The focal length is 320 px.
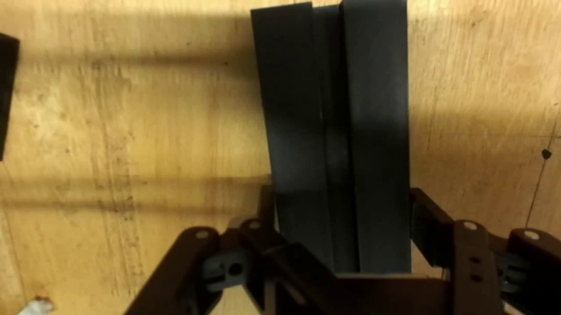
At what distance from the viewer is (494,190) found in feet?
0.626

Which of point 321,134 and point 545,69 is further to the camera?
point 545,69

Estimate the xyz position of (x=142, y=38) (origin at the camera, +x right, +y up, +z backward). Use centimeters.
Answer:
(-6.8, 6.0, -15.8)

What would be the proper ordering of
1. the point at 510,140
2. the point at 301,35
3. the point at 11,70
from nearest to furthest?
the point at 301,35 < the point at 11,70 < the point at 510,140

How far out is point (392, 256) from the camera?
0.535 ft

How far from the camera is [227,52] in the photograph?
0.529 ft

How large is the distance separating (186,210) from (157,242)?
2.7cm

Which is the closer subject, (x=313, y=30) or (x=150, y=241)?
(x=313, y=30)

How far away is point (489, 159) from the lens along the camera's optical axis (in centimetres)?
18.5

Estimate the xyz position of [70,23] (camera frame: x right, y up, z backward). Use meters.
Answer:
(-0.101, 0.065, -0.154)

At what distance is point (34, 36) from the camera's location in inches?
6.10

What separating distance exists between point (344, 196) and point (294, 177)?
0.028 meters

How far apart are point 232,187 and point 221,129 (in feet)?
0.112

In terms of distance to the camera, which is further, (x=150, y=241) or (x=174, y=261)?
(x=150, y=241)

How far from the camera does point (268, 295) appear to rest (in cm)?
10.2

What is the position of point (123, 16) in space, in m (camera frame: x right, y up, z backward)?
(-0.076, 0.069, -0.154)

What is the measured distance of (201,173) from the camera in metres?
0.179

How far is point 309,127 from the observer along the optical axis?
0.142 meters

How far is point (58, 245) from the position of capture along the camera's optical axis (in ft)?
0.613

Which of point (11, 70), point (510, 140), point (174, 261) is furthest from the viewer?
point (510, 140)

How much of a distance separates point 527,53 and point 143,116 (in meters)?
0.204

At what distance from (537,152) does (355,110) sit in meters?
0.125

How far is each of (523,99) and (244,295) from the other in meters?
0.197
